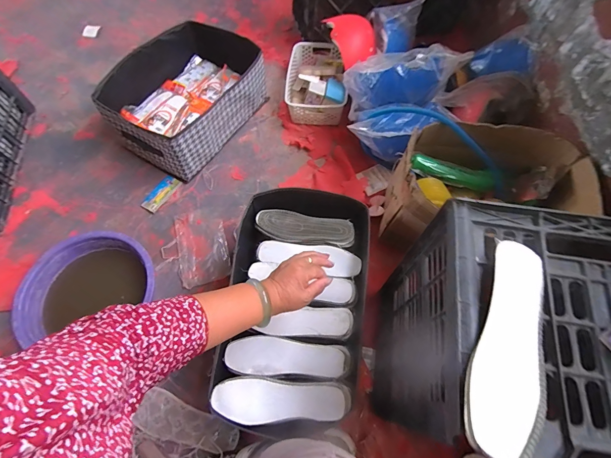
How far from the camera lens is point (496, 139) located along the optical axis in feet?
2.49

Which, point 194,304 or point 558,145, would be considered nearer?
point 194,304

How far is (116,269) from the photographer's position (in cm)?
87.9

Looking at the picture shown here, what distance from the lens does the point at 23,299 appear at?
30.62 inches

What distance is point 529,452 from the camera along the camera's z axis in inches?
11.72

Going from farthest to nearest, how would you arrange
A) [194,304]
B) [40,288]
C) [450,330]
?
[40,288], [194,304], [450,330]

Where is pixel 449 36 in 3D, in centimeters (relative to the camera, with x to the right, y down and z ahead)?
(57.2, -76.7, 131.3)

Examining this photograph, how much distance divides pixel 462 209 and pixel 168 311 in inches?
15.22

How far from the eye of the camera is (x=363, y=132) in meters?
0.85

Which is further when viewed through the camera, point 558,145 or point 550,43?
point 550,43

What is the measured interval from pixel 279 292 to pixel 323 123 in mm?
736

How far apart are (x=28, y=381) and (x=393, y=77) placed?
33.22 inches

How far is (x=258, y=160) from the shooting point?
1.02 metres

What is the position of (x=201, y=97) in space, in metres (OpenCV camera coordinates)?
(-0.337, -0.426, 1.068)

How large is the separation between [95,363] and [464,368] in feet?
1.14

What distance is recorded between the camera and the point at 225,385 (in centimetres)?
58.2

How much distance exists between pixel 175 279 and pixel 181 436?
0.36 metres

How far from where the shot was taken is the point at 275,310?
0.50 meters

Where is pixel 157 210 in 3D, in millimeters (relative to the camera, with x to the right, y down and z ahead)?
(-427, -52, 952)

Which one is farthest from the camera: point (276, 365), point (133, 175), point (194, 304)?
point (133, 175)

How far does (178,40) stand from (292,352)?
0.98 meters

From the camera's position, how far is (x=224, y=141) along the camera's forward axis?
1018mm

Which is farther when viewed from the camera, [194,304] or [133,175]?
[133,175]
